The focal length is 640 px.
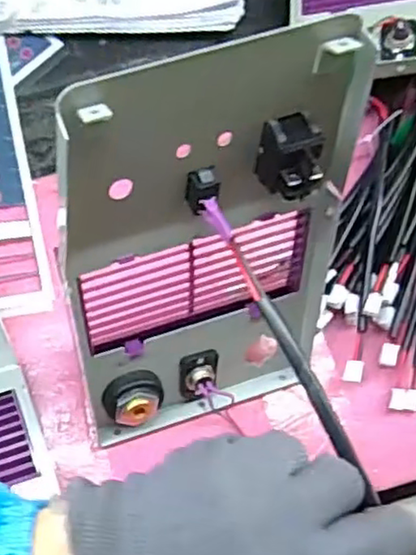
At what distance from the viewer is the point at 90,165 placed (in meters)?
0.281

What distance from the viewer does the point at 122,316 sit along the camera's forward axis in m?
0.372

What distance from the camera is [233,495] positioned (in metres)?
0.239

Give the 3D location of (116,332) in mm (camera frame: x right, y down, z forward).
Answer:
(-54, 33, 374)

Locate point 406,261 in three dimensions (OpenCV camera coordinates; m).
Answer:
(0.133, -0.006, 0.483)

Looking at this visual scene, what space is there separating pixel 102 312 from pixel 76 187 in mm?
99

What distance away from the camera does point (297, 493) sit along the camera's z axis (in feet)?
0.803

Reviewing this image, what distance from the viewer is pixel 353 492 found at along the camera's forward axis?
257mm

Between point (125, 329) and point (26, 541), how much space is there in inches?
5.87

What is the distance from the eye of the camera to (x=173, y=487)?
0.824ft

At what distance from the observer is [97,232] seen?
0.313 m

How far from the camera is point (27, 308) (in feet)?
1.385

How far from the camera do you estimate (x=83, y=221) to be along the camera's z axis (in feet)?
0.993

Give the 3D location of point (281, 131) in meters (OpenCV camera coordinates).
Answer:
(0.030, -0.061, 0.311)
